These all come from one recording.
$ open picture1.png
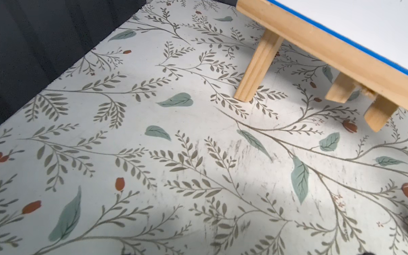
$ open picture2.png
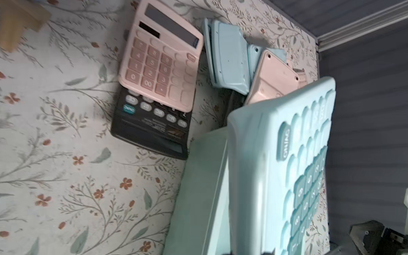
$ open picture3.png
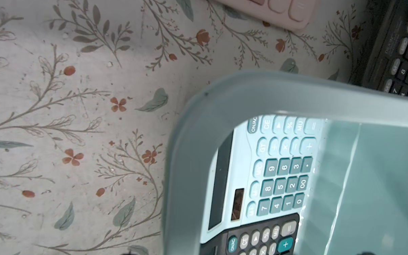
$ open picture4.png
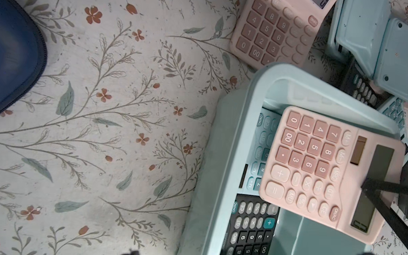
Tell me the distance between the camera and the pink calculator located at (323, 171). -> Roughly 0.246 m.
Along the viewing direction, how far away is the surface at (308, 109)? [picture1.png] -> Roughly 0.218 m from the viewpoint.
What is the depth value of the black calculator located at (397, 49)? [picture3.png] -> About 0.219 m.
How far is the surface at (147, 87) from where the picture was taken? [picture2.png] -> Depth: 0.361 m.
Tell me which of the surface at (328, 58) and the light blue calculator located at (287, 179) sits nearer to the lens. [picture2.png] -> the light blue calculator located at (287, 179)
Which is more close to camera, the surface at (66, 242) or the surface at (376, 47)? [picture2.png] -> I'd say the surface at (66, 242).
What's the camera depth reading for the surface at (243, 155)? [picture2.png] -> It's roughly 0.075 m from the lens.
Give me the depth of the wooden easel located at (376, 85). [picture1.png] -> The wooden easel located at (376, 85) sits about 0.127 m away.
